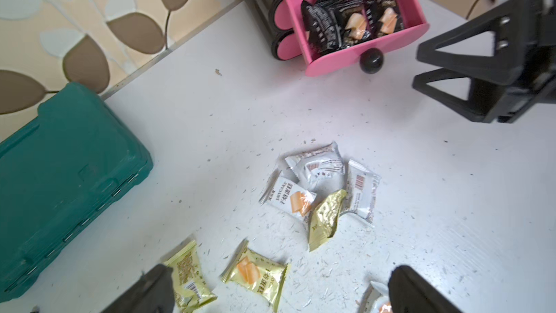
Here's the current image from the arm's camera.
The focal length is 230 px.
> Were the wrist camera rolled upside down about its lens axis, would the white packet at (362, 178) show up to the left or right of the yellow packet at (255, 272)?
left
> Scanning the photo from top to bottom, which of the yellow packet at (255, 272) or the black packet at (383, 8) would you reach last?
the yellow packet
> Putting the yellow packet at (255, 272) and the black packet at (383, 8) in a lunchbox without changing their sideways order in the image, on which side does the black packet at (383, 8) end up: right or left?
right
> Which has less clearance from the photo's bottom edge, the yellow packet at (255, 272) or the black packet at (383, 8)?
the yellow packet
